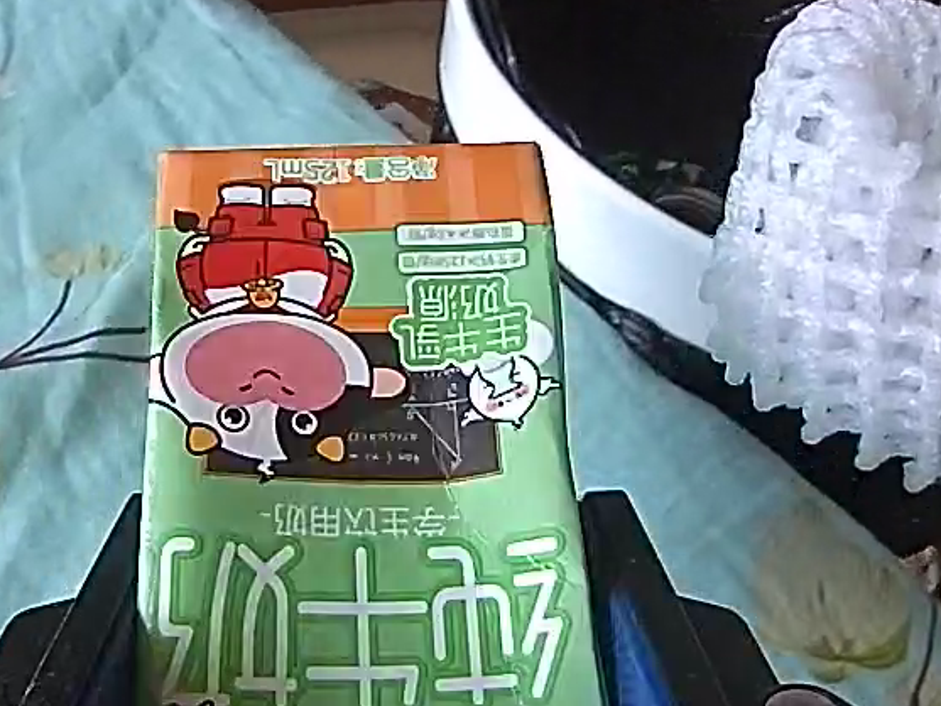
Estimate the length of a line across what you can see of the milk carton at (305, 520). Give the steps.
Actual size ≈ 4.2 cm
Edges: (142, 525), (578, 514)
Size in pixels = √((578 - 142)² + (525 - 514)²) = 436 px
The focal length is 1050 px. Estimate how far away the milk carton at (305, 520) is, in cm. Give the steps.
Distance = focal length × actual size / size in pixels = 1050 × 4.2 / 436 = 10.1 cm
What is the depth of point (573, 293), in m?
0.23
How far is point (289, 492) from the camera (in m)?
0.10
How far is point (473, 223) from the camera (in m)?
0.11
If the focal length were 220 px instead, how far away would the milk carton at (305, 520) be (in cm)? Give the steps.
Distance = focal length × actual size / size in pixels = 220 × 4.2 / 436 = 2.1 cm
